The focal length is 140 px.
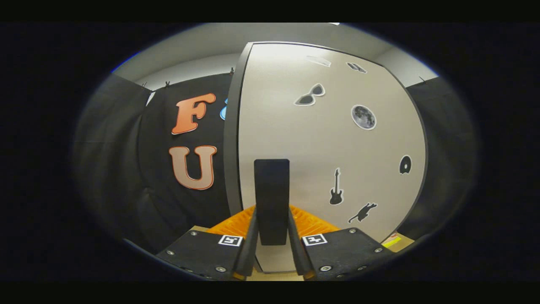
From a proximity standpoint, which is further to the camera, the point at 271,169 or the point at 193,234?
the point at 271,169

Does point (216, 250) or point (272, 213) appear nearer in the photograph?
point (216, 250)

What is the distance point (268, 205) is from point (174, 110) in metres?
0.964

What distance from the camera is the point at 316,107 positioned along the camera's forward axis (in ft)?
0.537

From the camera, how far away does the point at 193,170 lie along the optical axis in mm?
698

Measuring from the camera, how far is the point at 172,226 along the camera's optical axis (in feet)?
2.006

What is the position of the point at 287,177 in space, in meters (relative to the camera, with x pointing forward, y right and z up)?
(0.119, 0.015, -0.022)

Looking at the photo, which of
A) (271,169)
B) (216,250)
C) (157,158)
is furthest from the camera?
(157,158)

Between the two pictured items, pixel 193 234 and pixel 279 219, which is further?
pixel 279 219

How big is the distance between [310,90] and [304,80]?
2.4cm

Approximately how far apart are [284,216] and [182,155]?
78.4 centimetres

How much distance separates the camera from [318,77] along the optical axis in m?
0.172

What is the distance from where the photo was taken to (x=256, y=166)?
120mm

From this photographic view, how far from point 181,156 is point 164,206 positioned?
1.341ft

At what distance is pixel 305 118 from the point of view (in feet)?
0.533

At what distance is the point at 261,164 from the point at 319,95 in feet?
0.488

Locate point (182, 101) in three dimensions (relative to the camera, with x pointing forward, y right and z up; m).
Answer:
(0.713, -0.616, 0.428)

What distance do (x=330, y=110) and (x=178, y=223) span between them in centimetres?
103.3

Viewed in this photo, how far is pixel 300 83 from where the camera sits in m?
0.172

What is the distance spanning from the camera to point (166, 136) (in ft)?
2.181

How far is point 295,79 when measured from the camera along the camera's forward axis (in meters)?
0.171

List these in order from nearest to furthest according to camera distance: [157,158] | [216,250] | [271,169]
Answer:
[216,250] → [271,169] → [157,158]

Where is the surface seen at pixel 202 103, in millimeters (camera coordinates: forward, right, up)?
(742, -453, 391)
